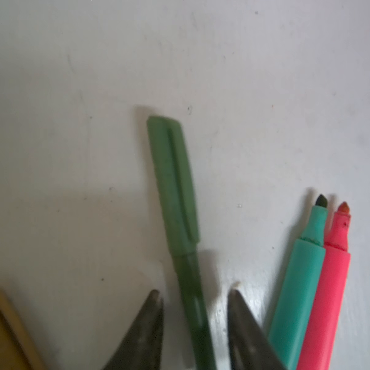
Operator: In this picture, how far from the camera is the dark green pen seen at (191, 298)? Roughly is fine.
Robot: 96mm.
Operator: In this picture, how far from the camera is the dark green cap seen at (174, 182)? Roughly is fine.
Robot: 95mm.
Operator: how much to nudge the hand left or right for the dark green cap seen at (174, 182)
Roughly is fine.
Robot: Left: 10mm.
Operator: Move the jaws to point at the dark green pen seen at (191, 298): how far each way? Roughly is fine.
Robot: Left: 2mm / up: 1mm.
